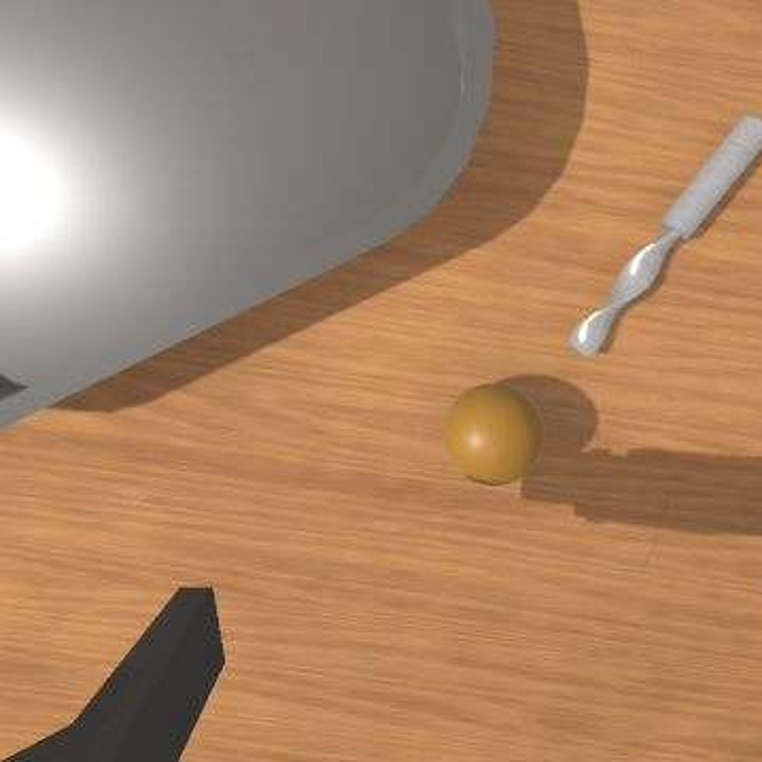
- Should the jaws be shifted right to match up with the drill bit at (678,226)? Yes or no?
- yes
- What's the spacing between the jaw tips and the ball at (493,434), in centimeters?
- 5.2 centimeters
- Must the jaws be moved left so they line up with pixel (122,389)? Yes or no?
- yes
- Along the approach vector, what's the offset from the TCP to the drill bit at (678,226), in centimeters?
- 6.8 centimeters
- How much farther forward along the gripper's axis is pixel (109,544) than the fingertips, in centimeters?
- 8.0 centimeters
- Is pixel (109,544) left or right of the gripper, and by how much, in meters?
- left: 0.123 meters
